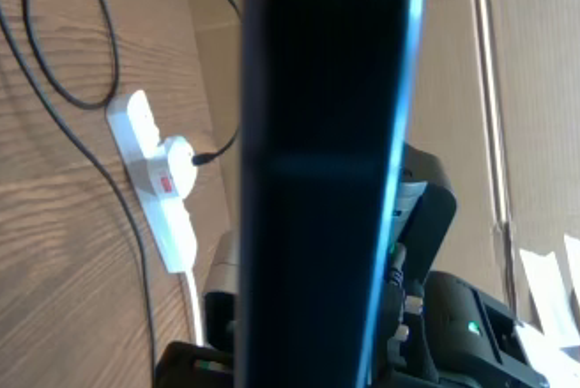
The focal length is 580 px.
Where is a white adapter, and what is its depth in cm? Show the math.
Position in the image: (156, 160)
Opposite edges: (137, 191), (196, 168)
Size in the image = sqrt((196 - 137)^2 + (191 - 168)^2) = 63 px
Real size ≈ 6.5 cm
Distance from the camera = focal length * real size / size in the image = 580 * 6.5 / 63 = 59.8 cm
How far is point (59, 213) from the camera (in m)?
0.443
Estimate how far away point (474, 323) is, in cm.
29.1
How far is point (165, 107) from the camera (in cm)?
72.7
